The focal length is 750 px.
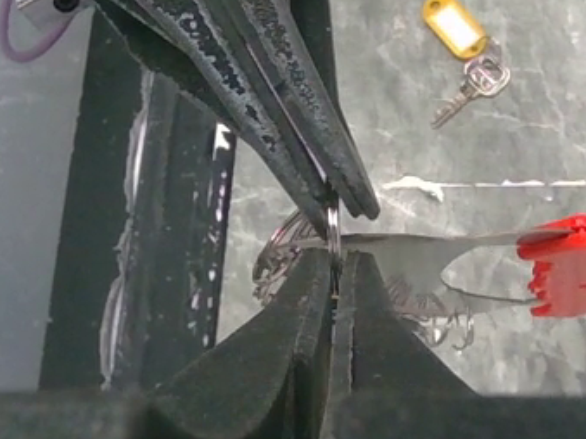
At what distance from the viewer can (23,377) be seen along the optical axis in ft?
1.655

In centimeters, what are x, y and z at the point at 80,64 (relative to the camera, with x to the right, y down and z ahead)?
(-14.7, -10.9, 53.6)

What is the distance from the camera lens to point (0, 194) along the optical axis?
54.1 cm

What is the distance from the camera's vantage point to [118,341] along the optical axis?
18.93 inches

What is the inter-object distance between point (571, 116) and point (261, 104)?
1.044ft

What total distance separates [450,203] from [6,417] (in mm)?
398

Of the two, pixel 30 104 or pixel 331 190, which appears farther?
pixel 30 104

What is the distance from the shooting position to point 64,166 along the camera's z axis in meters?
0.523

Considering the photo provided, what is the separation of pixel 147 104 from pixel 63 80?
76 millimetres

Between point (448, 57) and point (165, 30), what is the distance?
13.05 inches

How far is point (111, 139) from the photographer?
51.2cm

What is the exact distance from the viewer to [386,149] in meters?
0.440

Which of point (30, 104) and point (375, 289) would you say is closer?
point (375, 289)

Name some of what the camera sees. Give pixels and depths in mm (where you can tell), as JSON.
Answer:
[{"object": "yellow-tagged key", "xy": [457, 30], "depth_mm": 430}, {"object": "red-clipped silvery metal keyring", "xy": [579, 261]}]

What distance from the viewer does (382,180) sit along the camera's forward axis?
437mm

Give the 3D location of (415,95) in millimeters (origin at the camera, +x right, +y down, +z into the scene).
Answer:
(74, -74, 439)

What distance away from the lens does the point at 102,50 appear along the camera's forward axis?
0.529 meters

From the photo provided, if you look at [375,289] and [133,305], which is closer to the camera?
[375,289]
